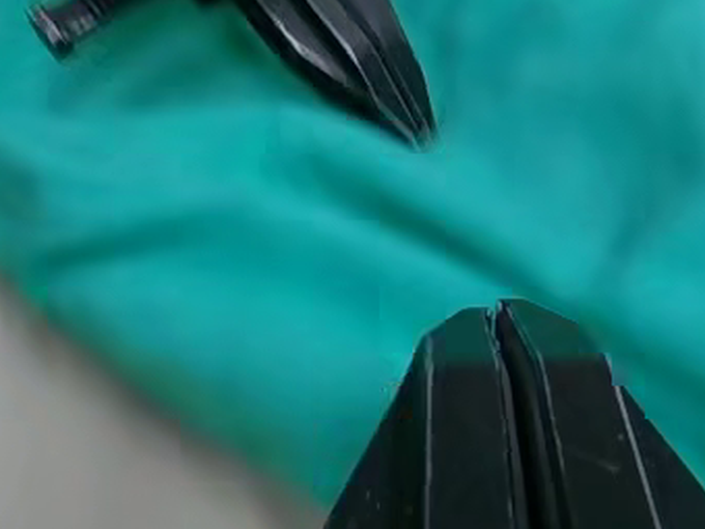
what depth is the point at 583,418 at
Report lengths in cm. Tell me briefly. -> From the viewpoint of this photo, the point at 583,418 is 6.7 centimeters away.
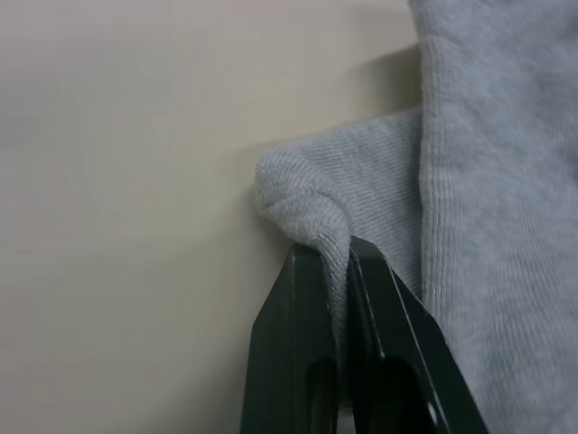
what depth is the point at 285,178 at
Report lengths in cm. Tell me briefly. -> From the viewpoint of this photo, the point at 285,178 is 8.9 centimeters away.
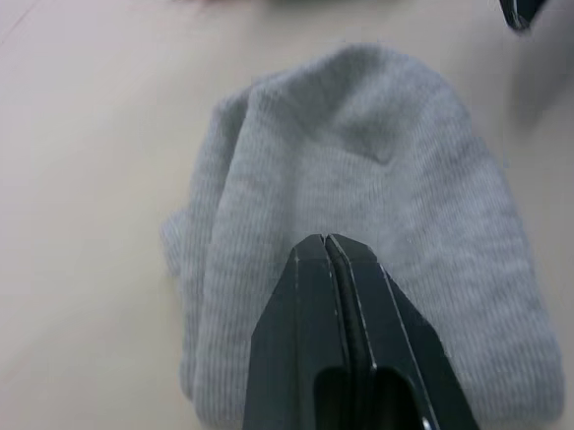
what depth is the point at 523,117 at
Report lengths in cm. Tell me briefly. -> From the viewpoint of this photo, the point at 523,117 is 13.1 centimeters away.
